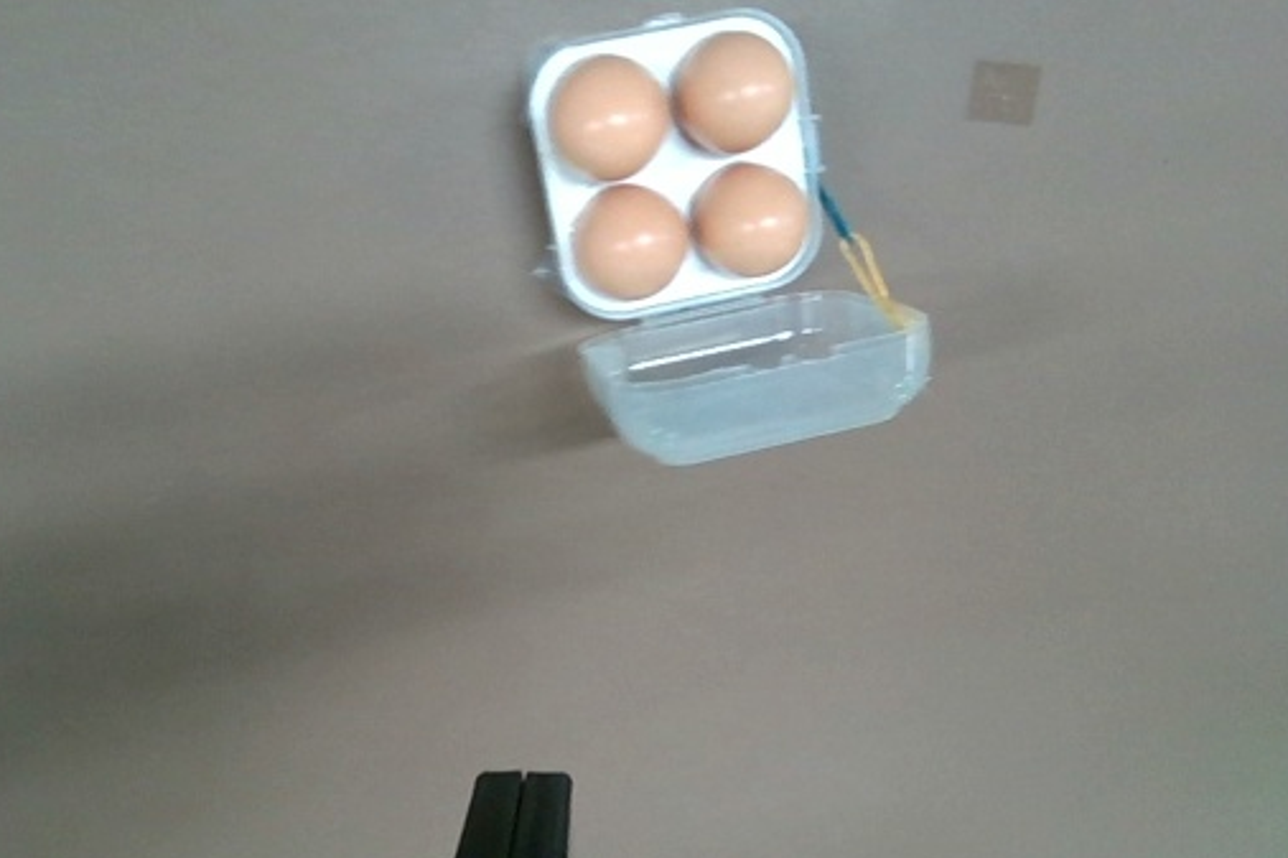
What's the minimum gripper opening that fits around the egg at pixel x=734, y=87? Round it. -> Roughly 4 centimeters.
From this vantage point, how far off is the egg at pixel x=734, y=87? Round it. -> The egg at pixel x=734, y=87 sits about 34 centimeters away.
